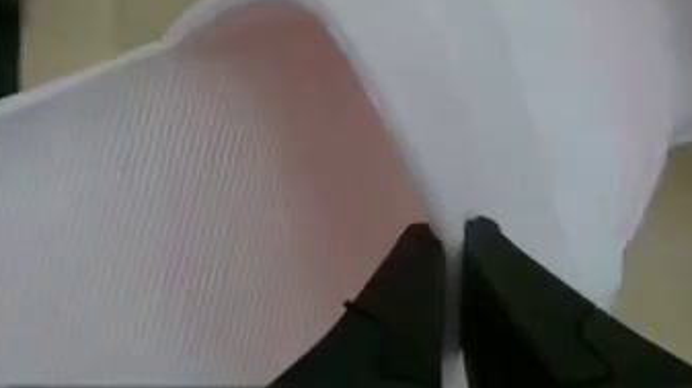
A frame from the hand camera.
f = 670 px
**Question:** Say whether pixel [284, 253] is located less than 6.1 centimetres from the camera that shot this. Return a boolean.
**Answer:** False

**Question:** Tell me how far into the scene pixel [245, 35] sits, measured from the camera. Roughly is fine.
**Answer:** The depth is 14 centimetres.

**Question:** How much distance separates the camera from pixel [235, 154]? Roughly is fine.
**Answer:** Looks like 14 centimetres.

